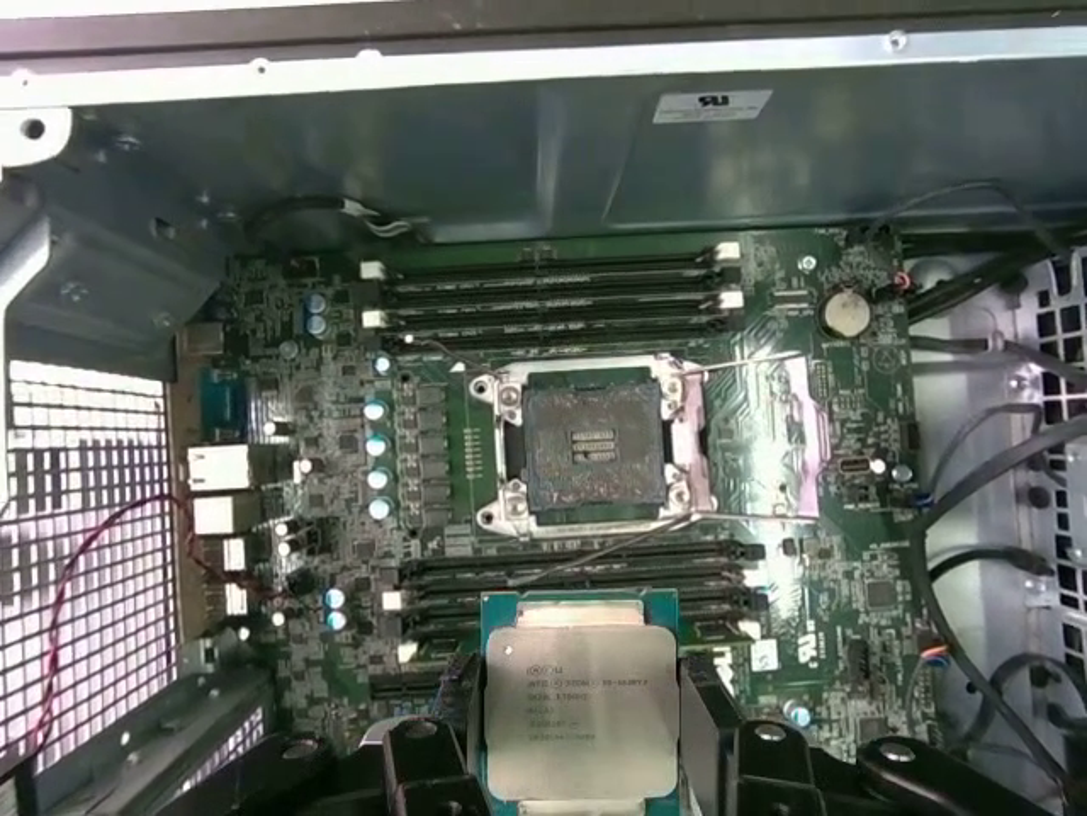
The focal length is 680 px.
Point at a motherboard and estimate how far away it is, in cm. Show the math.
Location: (647, 412)
Edges: (264, 513), (916, 490)
Apparent size = √((916 - 264)² + (513 - 490)²) = 652 px
True size ≈ 28.3 cm
Depth = focal length · true size / apparent size = 680 · 28.3 / 652 = 29.5 cm
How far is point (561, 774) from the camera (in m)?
0.150
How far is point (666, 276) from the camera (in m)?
0.292
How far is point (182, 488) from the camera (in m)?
0.257
